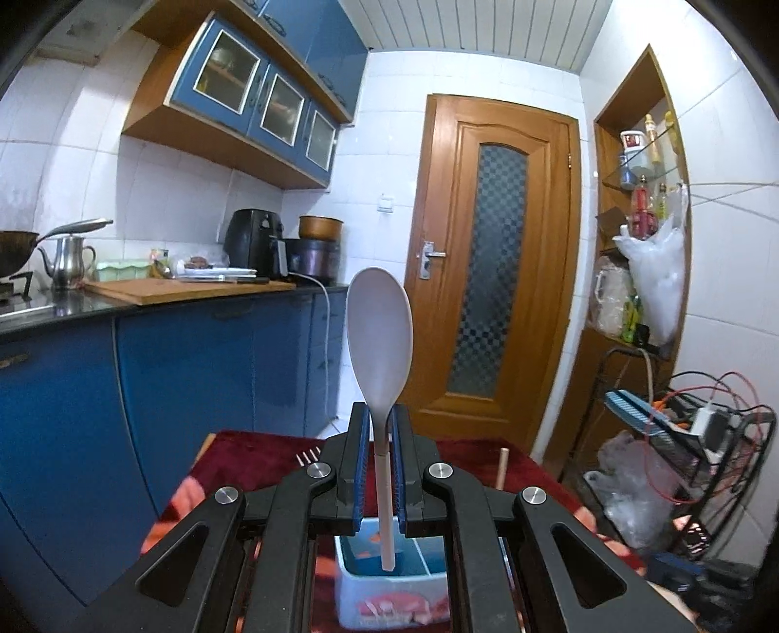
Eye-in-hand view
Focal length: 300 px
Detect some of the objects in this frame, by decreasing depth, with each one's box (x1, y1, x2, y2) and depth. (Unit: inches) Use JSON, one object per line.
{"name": "wooden door", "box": [401, 95, 580, 451], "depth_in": 53.3}
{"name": "brown pot", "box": [298, 215, 343, 242], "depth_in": 53.2}
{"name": "black air fryer", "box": [223, 209, 287, 279], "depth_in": 40.9}
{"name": "wooden cutting board", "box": [84, 279, 296, 306], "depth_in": 18.7}
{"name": "metal fork", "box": [296, 447, 321, 467], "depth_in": 16.7}

